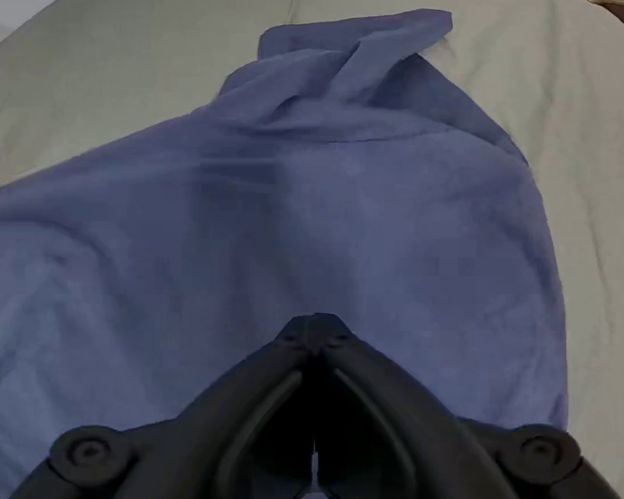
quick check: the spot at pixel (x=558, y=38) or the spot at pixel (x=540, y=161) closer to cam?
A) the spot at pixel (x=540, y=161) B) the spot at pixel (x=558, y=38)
A)

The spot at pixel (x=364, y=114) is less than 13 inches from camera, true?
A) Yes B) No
A)

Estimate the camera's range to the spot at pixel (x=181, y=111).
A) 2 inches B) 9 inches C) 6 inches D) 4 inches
B)

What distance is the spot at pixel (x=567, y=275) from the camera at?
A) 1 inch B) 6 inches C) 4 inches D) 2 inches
B)

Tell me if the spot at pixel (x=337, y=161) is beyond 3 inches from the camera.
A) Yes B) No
A)

